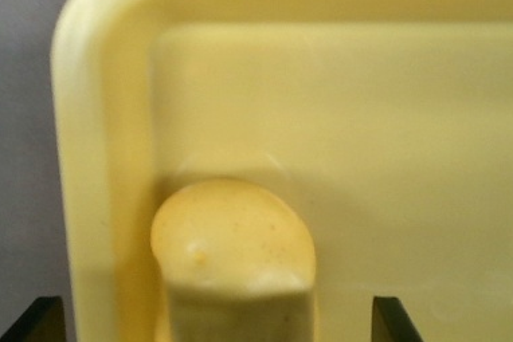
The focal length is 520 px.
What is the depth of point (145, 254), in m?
0.195
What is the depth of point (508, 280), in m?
0.198
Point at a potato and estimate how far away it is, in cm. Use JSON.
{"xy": [228, 250], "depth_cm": 15.8}
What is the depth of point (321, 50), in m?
0.180
